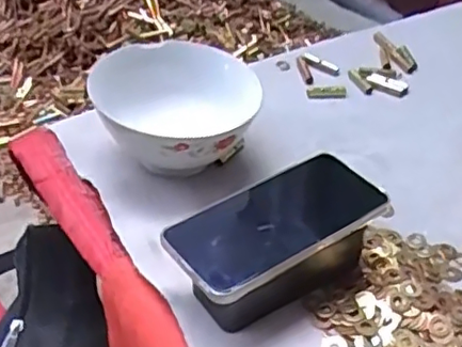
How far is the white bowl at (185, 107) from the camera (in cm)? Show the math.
Edges: (88, 96), (262, 96)
Actual size across the line of sight ≈ 15.8 cm
Size in the image = 262 - 88 = 174 px
Focal length ≈ 640 px
Depth = focal length · actual size / size in the image = 640 · 15.8 / 174 = 58.1 cm
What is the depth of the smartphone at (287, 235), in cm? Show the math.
Edges: (183, 271), (365, 178)
Actual size across the line of sight ≈ 15.0 cm
Size in the image = √((365 - 183)² + (271 - 178)²) = 204 px
Depth = focal length · actual size / size in the image = 640 · 15.0 / 204 = 47.1 cm
